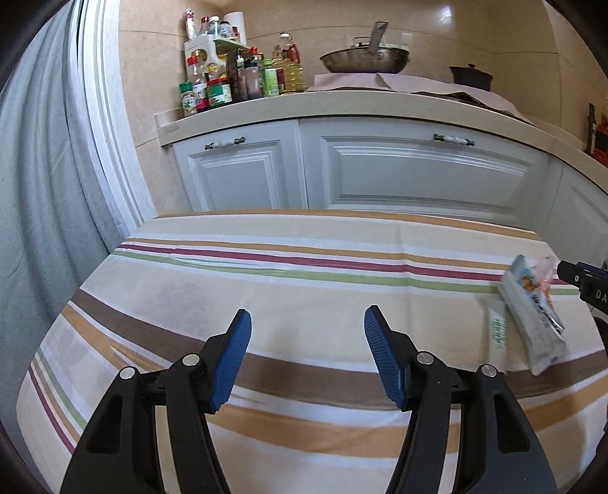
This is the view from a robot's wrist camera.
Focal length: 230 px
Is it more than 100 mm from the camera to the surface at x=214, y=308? Yes
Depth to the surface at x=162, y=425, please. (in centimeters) 11.6 cm
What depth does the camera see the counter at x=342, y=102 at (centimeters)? 44.6 cm
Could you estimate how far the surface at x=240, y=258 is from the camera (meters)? 0.271 m
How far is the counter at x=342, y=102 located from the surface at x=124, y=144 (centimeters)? 54.5 cm
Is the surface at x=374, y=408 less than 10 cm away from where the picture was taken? No
